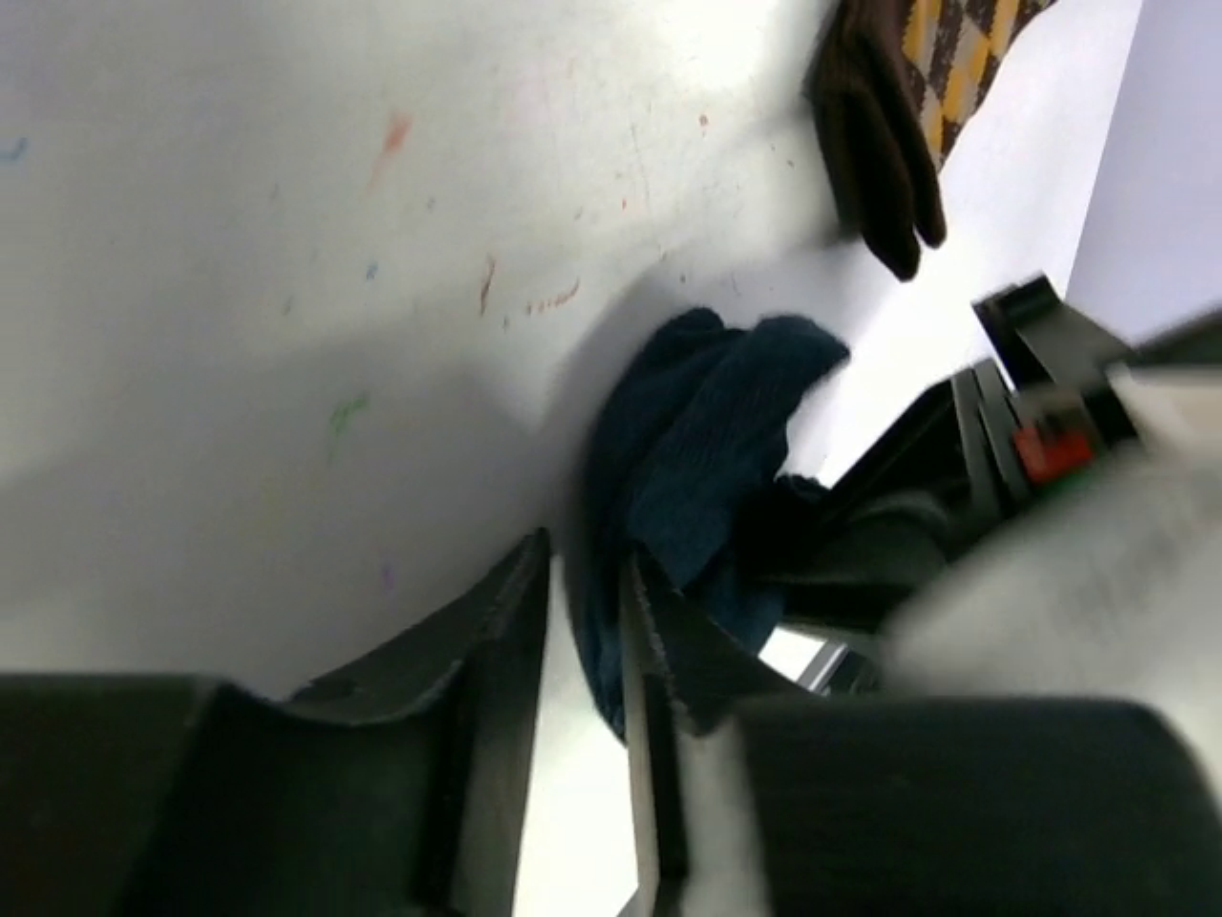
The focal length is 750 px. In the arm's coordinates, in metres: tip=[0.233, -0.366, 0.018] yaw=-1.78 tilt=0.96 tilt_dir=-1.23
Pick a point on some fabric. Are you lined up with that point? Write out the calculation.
Fabric: pixel (690, 430)
Where the gripper would land if it went straight down: (554, 541)
Gap right in the picture ~ 0.030 m
Gap up in the picture ~ 0.019 m
Picture right, in the arm's axes = (cos(yaw), sin(yaw)) = (cos(-1.78), sin(-1.78)) = (-0.208, -0.978)
Picture up, in the arm's axes = (-sin(yaw), cos(yaw)) = (0.978, -0.208)
Move = gap right * picture right + gap up * picture up = 0.030 * (-0.208, -0.978) + 0.019 * (0.978, -0.208) = (0.012, -0.033) m
New position = tip + move = (0.233, -0.366) + (0.012, -0.033) = (0.245, -0.399) m
Distance to move = sqrt(0.012**2 + (-0.033)**2) = 0.035 m
Lined up (within 0.02 m)? 0.035 >= 0.02, so no
